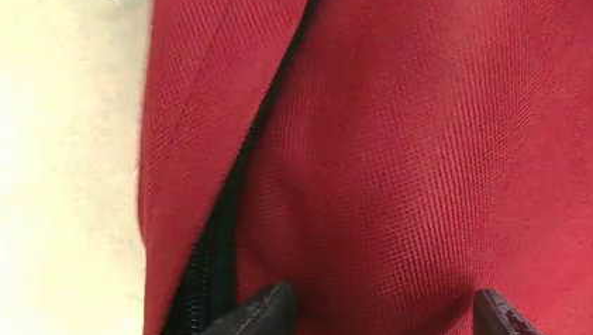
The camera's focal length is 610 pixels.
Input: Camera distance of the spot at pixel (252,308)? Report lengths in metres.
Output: Estimated at 0.124 metres.
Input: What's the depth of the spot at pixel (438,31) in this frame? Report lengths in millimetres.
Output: Looks like 152 millimetres.
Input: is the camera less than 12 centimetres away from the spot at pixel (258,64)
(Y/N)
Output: N
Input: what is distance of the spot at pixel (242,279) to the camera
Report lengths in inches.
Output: 6.8 inches or so.
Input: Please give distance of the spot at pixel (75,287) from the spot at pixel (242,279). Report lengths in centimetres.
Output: The distance is about 8.0 centimetres.
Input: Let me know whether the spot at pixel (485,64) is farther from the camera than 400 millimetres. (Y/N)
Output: N
